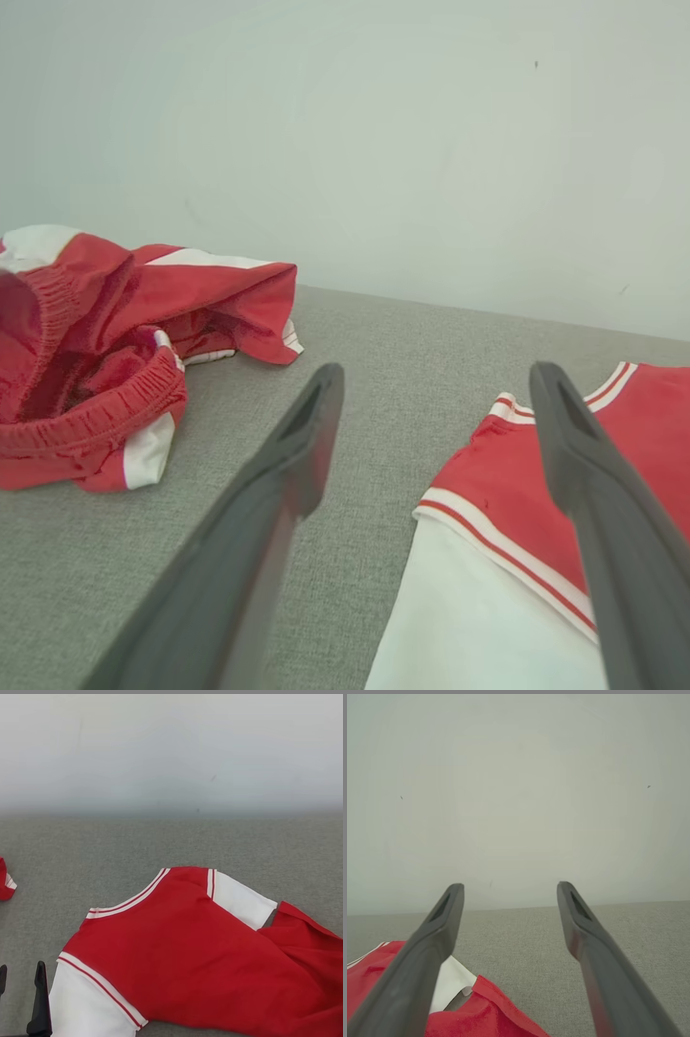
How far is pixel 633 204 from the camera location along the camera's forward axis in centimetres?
52.5

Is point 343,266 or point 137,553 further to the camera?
point 343,266

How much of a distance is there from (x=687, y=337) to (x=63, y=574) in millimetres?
714

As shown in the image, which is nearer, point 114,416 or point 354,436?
point 114,416

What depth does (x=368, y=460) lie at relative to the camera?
25.6 centimetres

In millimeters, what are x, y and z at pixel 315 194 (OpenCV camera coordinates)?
(-35, -187, 599)

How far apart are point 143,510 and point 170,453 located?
0.120 ft

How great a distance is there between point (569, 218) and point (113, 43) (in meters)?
0.571

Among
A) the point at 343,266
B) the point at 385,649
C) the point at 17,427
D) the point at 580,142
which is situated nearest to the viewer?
the point at 385,649

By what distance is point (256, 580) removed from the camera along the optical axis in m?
0.067

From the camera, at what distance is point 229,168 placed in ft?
1.993

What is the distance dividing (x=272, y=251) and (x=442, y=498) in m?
0.491

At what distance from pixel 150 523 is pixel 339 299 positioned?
281 mm

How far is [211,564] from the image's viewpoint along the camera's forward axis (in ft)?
0.220

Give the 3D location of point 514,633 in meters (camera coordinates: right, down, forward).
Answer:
(0.068, 0.118, 0.172)

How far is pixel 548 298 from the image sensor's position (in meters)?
0.593

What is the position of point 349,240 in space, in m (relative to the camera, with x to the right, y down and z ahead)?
(0.008, -0.135, 0.615)

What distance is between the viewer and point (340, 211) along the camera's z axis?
602mm

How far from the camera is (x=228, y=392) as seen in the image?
311mm

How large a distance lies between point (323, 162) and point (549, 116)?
0.273 metres

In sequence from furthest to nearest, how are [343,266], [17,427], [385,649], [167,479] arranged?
[343,266]
[167,479]
[17,427]
[385,649]

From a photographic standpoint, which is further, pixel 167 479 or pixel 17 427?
pixel 167 479

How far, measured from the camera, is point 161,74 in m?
0.578
